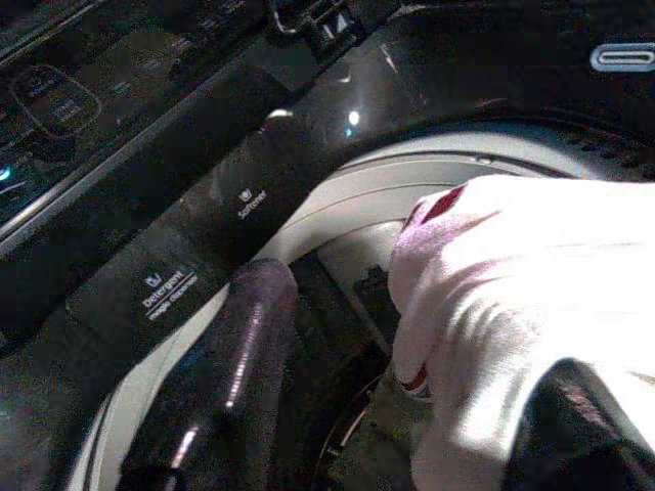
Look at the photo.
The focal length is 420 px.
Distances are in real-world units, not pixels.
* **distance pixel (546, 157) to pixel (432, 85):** 10.4cm
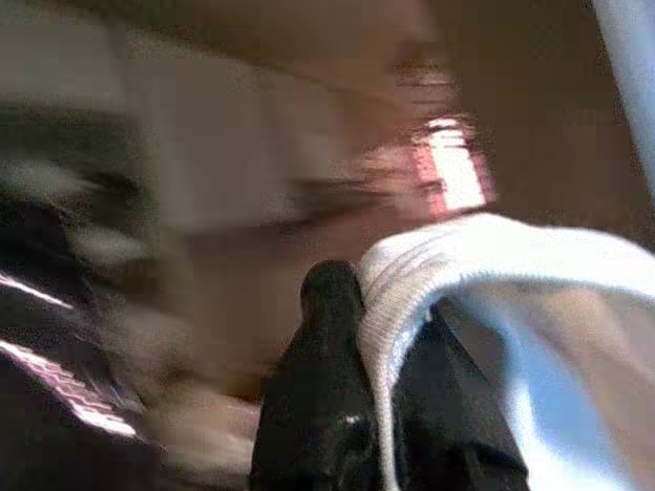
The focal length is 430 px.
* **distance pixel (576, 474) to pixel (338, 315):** 6.7cm
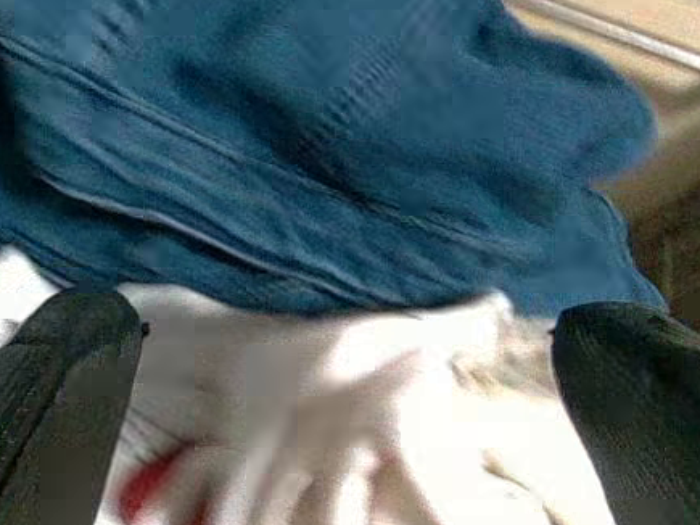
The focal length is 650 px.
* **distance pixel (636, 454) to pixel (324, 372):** 7.8cm
